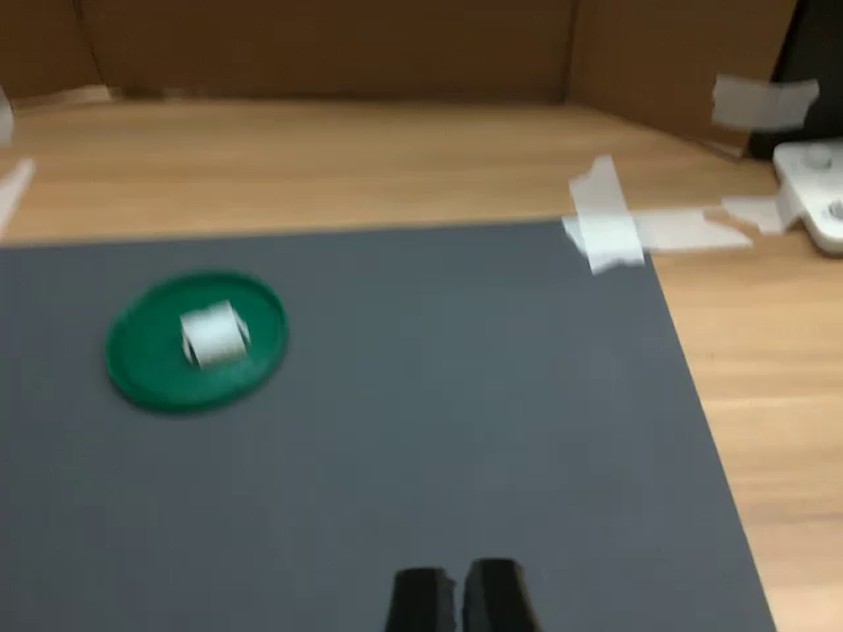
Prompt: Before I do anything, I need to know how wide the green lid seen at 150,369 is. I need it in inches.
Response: Looks like 3.4 in.

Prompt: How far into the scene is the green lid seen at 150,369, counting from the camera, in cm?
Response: Looks like 39.0 cm.

